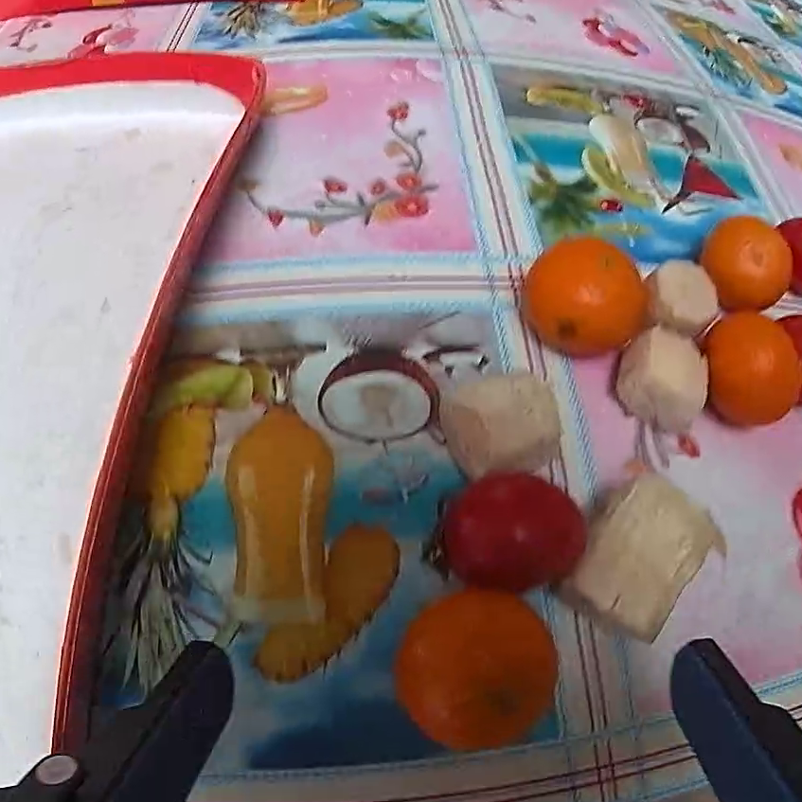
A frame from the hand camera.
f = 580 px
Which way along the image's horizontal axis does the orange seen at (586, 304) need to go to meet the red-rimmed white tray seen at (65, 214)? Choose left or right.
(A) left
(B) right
A
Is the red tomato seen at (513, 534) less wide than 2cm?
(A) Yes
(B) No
B
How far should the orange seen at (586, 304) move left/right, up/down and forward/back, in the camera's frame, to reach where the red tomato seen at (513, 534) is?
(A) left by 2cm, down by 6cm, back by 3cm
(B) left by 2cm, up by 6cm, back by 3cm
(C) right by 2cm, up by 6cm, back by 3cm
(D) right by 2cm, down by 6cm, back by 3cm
A
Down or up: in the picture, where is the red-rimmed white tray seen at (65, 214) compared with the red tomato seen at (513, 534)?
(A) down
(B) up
B
